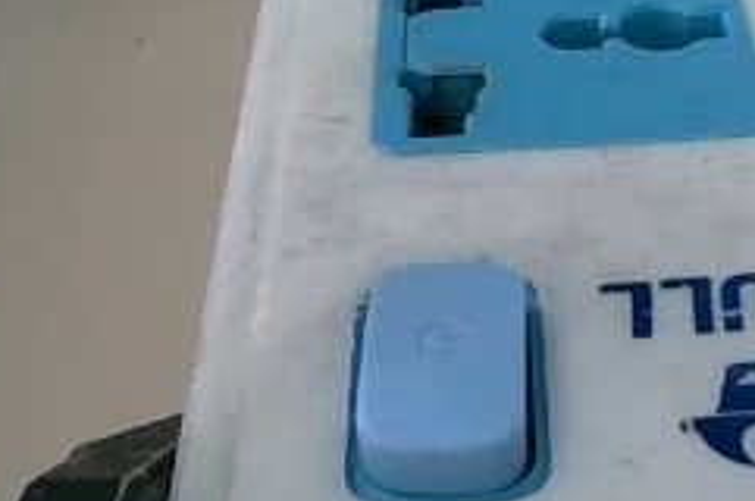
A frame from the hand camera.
- Which way would a fan aimed from the power strip at the switch push the air, left or right as seen by the camera?
- left
- If a push sent the power strip sliding away from the switch, which direction would it head from the camera's viewpoint, right or left?
- right
- Suppose the right arm holds the power strip and the left arm holds the switch, each across its width. Which arm has its fingers farther apart, left arm or right arm?
- right arm
